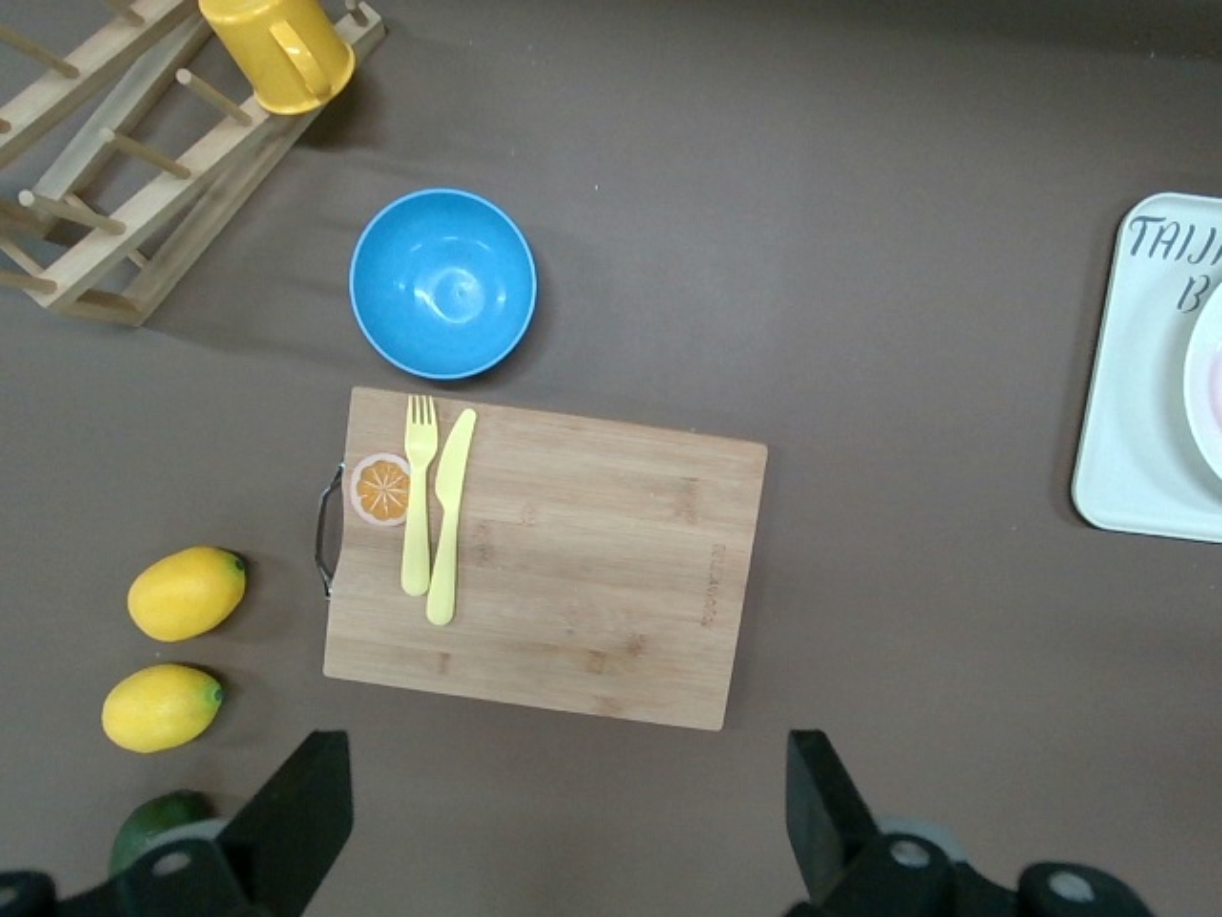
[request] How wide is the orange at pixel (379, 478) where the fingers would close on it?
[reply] ~5 centimeters.
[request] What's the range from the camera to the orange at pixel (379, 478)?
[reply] ~58 centimeters.
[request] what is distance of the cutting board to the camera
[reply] ~59 centimeters.
